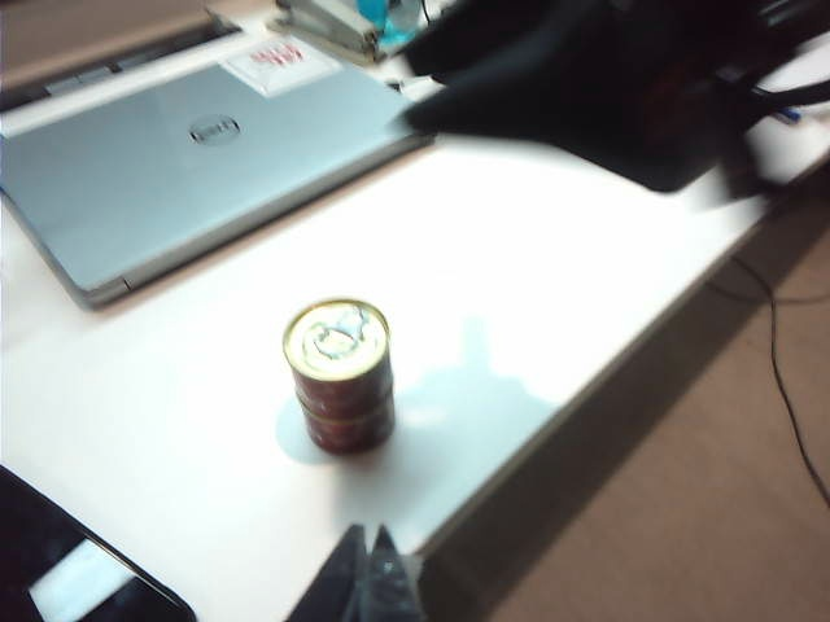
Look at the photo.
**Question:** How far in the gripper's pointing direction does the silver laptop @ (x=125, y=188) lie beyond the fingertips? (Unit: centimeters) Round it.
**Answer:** 37 centimeters

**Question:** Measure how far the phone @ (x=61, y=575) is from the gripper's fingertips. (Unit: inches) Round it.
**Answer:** 10 inches

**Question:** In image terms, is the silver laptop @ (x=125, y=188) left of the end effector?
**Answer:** yes

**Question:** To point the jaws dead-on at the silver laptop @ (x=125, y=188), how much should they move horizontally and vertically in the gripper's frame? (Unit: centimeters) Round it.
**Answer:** 22 centimeters to the left / 6 centimeters down

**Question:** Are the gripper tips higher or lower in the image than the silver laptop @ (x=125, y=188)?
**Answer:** lower

